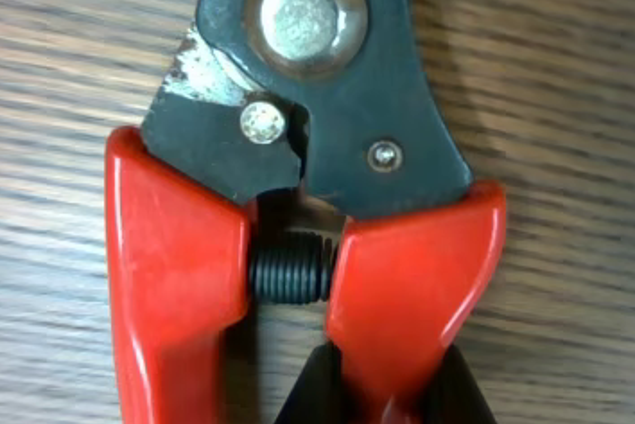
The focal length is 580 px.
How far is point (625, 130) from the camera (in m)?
0.083
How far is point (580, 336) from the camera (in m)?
0.096
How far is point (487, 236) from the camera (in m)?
0.076
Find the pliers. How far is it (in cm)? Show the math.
Location: (293, 114)
Edge pixels: (106, 191), (461, 157)
Span in the image = √((461 − 106)² + (191 − 157)²) = 357 px
True span ≈ 4.5 cm
Distance = focal length × true span ÷ span in the image = 580 × 4.5 ÷ 357 = 7.3 cm
